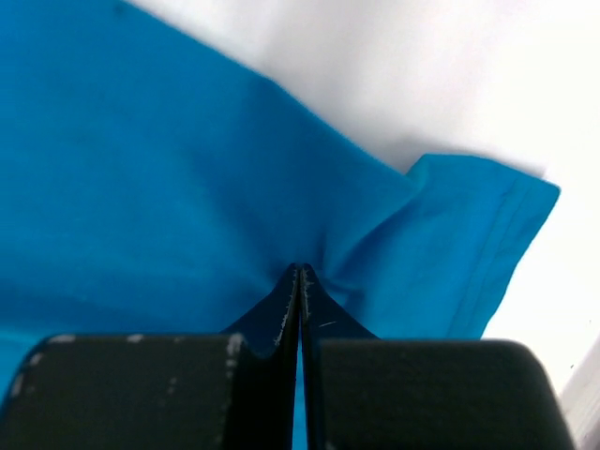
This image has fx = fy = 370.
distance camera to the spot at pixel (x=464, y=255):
6 in
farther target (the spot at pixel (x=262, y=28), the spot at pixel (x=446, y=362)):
the spot at pixel (x=262, y=28)
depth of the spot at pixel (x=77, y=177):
5 in
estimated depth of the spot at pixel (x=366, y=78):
5 in
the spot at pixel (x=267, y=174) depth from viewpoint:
6 in
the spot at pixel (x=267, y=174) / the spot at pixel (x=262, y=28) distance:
2 in
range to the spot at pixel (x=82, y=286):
5 in
